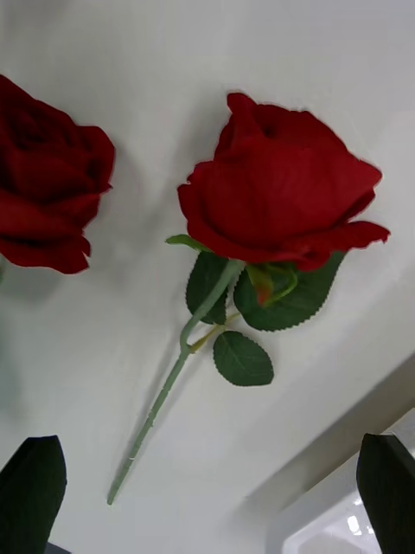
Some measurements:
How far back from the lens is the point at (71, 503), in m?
0.311
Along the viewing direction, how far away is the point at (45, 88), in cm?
17.6
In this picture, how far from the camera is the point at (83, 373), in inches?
9.8
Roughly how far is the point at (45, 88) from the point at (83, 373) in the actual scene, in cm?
18.4
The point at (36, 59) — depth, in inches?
6.7
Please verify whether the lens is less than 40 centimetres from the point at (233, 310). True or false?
True
